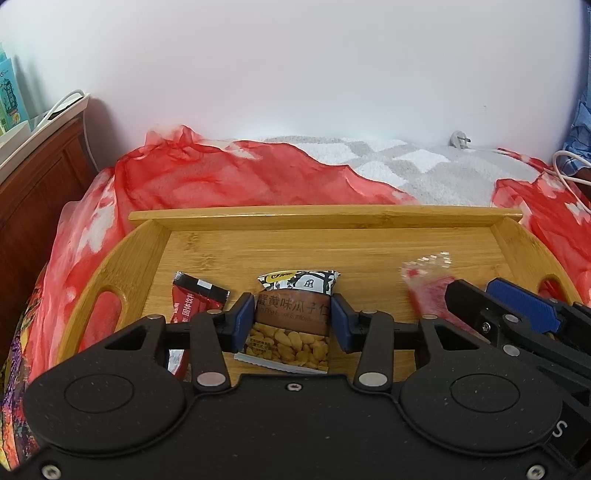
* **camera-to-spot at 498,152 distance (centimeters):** 40.9
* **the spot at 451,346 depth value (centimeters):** 7.9
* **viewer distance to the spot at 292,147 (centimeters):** 35.0
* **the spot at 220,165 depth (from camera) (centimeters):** 32.4
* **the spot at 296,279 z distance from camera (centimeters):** 15.7
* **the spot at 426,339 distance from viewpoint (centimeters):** 7.7
